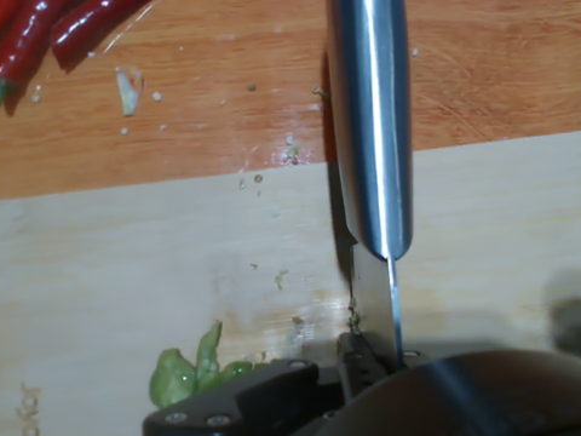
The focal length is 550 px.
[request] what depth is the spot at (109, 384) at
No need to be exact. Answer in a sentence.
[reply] Looking through the camera, the spot at (109, 384) is about 9 inches away.
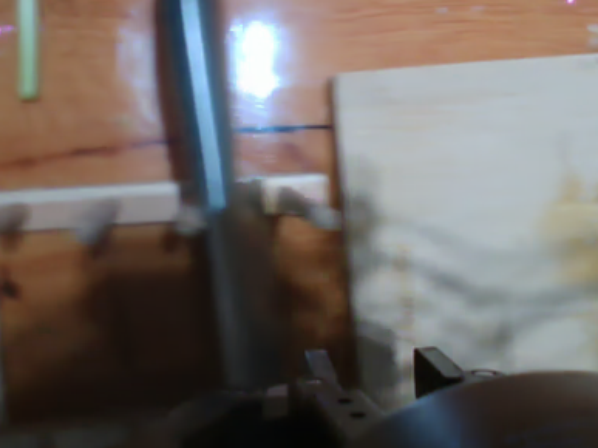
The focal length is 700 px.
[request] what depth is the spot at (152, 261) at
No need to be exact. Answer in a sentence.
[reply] Looking through the camera, the spot at (152, 261) is about 14 inches away.
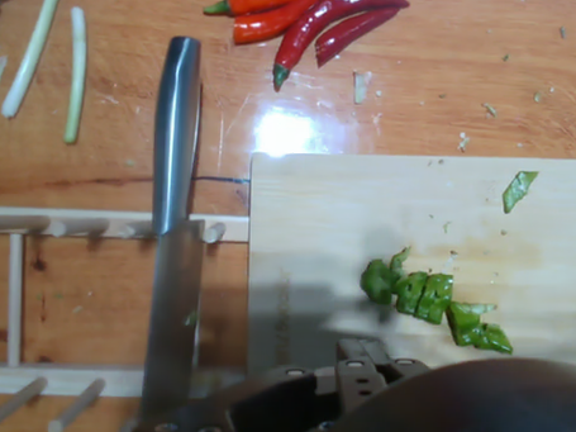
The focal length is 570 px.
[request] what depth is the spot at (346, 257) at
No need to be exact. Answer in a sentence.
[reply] Looking through the camera, the spot at (346, 257) is about 17 inches away.
